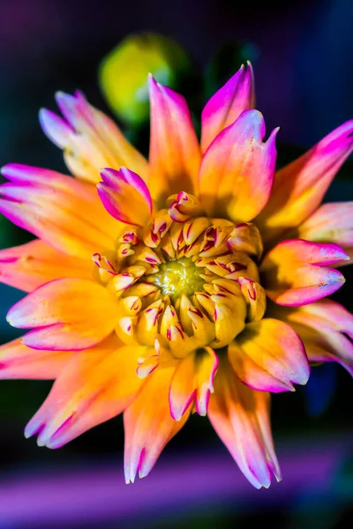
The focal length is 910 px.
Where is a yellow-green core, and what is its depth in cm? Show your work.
Location: (179, 278)
Opposite edges: (153, 279), (200, 277)
Size in the image = √((200 − 153)² + (279 − 277)²) = 47 px
Physical size ≈ 1.2 cm
Distance from the camera = focal length × physical size ÷ size in the image = 910 × 1.2 ÷ 47 = 23.2 cm
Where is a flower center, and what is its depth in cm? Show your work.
Location: (184, 279)
Opposite edges: (101, 283), (256, 269)
Size in the image = √((256 − 101)² + (283 − 269)²) = 156 px
Physical size ≈ 3.9 cm
Distance from the camera = focal length × physical size ÷ size in the image = 910 × 3.9 ÷ 156 = 22.8 cm
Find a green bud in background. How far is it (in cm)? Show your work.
Location: (137, 70)
Opposite edges: (109, 105), (172, 40)
Size in the image = √((172 − 109)² + (105 − 40)²) = 91 px
Physical size ≈ 2.9 cm
Distance from the camera = focal length × physical size ÷ size in the image = 910 × 2.9 ÷ 91 = 29.0 cm
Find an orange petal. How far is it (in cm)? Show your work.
Location: (244, 426)
Opposite edges: (220, 359), (267, 487)
Size in the image = √((267 − 220)² + (487 − 359)²) = 136 px
Physical size ≈ 3.4 cm
Distance from the camera = focal length × physical size ÷ size in the image = 910 × 3.4 ÷ 136 = 22.8 cm
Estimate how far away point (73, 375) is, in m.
0.23
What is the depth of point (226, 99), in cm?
22.3
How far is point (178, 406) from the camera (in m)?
0.21
